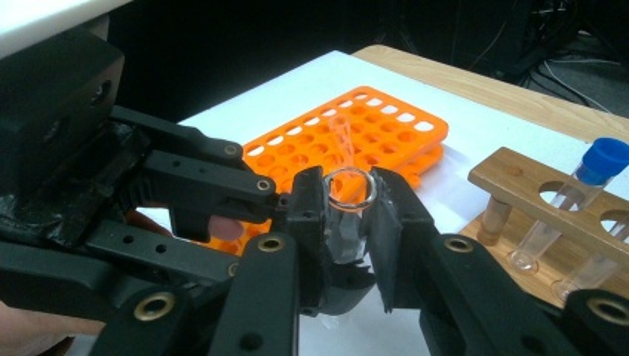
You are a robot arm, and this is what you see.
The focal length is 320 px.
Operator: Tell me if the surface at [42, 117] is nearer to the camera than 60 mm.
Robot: No
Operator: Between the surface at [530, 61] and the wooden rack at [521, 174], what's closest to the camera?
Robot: The wooden rack at [521, 174]
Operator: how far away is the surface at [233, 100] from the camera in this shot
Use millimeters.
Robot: Approx. 500 mm
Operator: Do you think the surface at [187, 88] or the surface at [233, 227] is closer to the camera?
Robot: The surface at [233, 227]
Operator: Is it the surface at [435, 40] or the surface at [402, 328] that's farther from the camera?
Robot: The surface at [435, 40]
